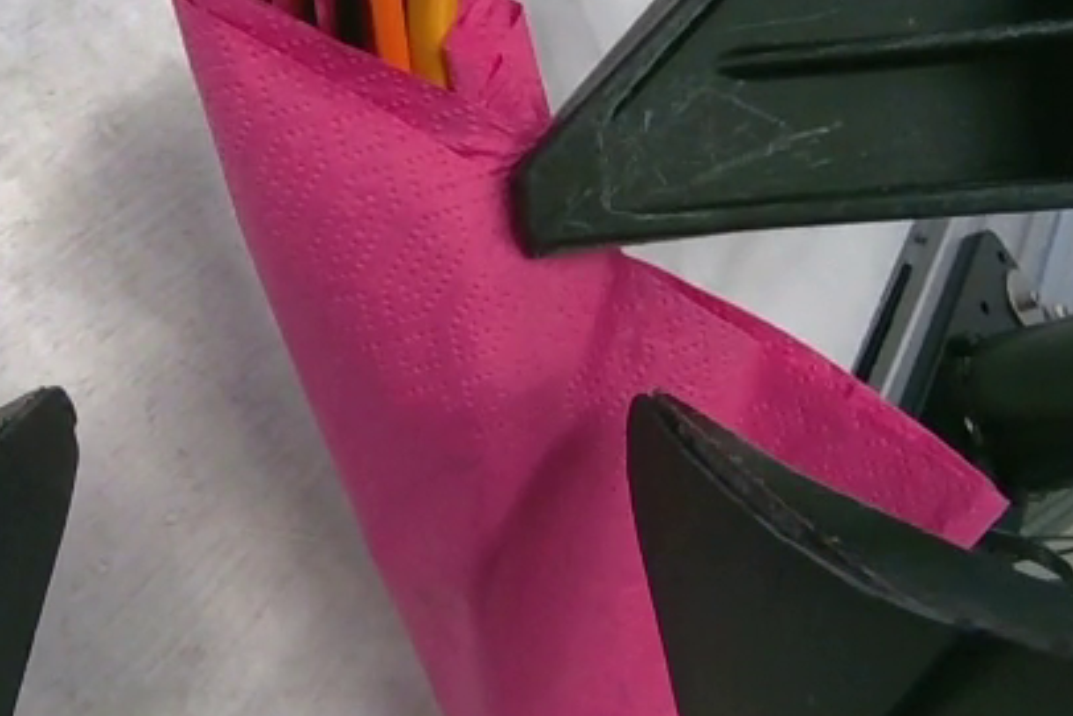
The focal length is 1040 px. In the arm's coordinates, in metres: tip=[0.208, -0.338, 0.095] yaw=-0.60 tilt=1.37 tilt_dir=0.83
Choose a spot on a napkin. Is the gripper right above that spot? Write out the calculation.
Napkin: at (474, 373)
Spot straight below the gripper: (138, 512)
Offset right in the image ≈ 0.016 m
Offset up in the image ≈ 0.006 m
Image right, in the arm's axes = (cos(yaw), sin(yaw)) = (cos(-0.60), sin(-0.60)) = (0.825, -0.565)
Image up, in the arm's axes = (-sin(yaw), cos(yaw)) = (0.565, 0.825)
Move = offset right · image right + offset up · image up = 0.016 · (0.825, -0.565) + 0.006 · (0.565, 0.825) = (0.017, -0.004) m
Target = tip + move = (0.208, -0.338) + (0.017, -0.004) = (0.225, -0.342) m
Distance to move = √(0.017² + (-0.004)²) = 0.017 m
Lined up (within 0.02 m)? 0.017 < 0.02, so yes
